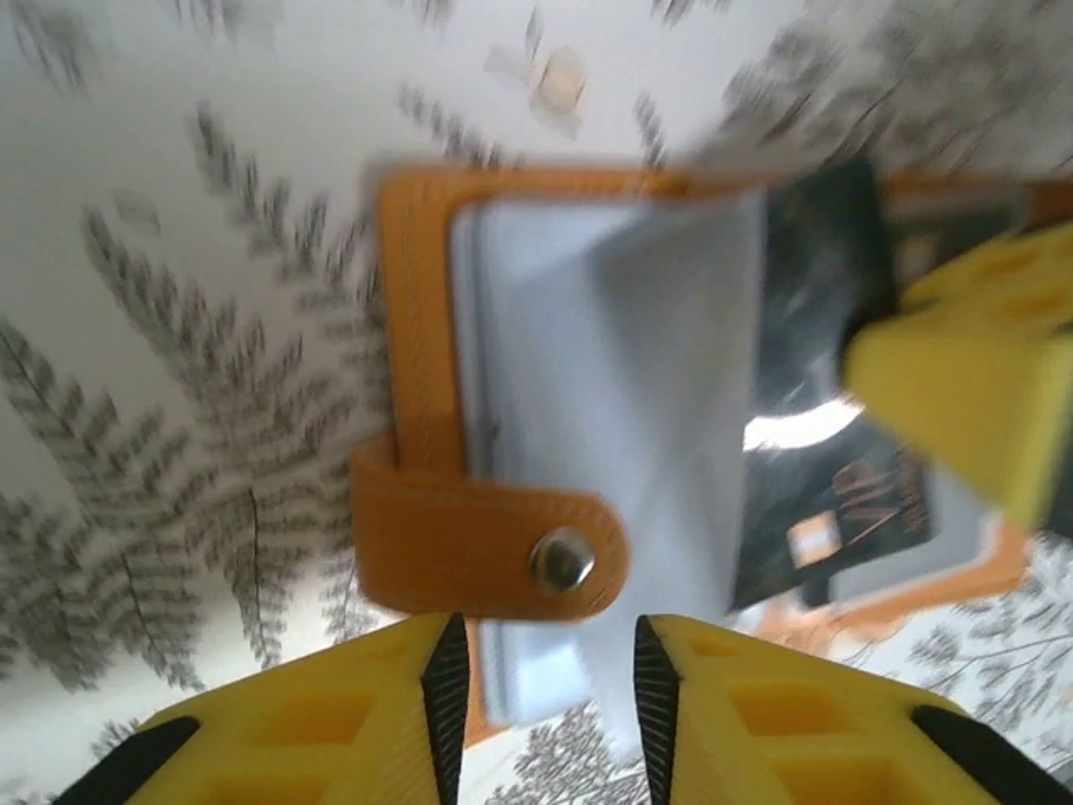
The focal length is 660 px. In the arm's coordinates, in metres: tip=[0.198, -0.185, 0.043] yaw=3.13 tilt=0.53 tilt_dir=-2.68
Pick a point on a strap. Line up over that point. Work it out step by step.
Strap: at (487, 545)
Going straight down, the gripper lands at: (534, 621)
Offset right in the image ≈ -0.005 m
Offset up in the image ≈ 0.012 m
Image right, in the arm's axes = (cos(yaw), sin(yaw)) = (cos(3.13), sin(3.13)) = (-1.000, 0.012)
Image up, in the arm's axes = (-sin(yaw), cos(yaw)) = (-0.012, -1.000)
Move = offset right × image right + offset up × image up = -0.005 × (-1.000, 0.012) + 0.012 × (-0.012, -1.000) = (0.005, -0.012) m
New position = tip + move = (0.198, -0.185) + (0.005, -0.012) = (0.203, -0.197) m
Distance to move = √(0.005² + (-0.012)²) = 0.013 m
Lined up already (within 0.02 m)? 0.013 < 0.02, so yes
